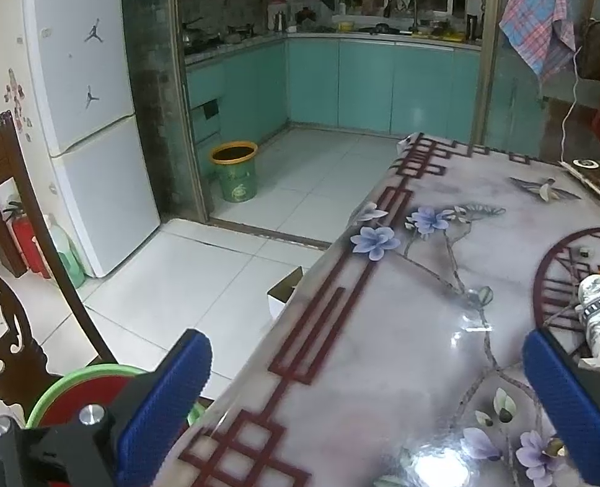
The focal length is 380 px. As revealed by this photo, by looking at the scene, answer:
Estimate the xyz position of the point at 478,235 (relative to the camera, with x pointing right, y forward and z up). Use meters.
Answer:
(0.227, 0.452, 0.011)

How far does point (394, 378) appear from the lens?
1.001ft

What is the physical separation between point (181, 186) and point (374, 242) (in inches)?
53.99

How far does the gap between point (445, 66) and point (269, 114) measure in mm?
1125

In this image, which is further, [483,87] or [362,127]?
[362,127]

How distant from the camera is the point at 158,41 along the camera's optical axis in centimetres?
124.4

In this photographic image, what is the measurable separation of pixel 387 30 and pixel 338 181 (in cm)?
107.5

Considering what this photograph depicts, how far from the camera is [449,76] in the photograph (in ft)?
6.33

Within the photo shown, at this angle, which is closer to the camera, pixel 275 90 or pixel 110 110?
pixel 110 110

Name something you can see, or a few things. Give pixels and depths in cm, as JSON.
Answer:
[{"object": "flower-and-bird patterned worktop", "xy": [370, 331], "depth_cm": 35.1}]

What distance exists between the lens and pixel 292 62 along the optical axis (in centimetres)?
230.8

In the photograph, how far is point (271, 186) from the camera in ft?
6.54

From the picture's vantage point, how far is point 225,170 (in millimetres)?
1801

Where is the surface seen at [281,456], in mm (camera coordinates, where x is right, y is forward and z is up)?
(-20, 258, -161)

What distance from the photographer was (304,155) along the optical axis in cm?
226.8

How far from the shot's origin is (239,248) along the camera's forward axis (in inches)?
63.36

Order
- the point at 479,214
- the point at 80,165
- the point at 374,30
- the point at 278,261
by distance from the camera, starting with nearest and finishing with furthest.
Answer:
the point at 479,214
the point at 80,165
the point at 278,261
the point at 374,30

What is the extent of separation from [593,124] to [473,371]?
3.158 feet
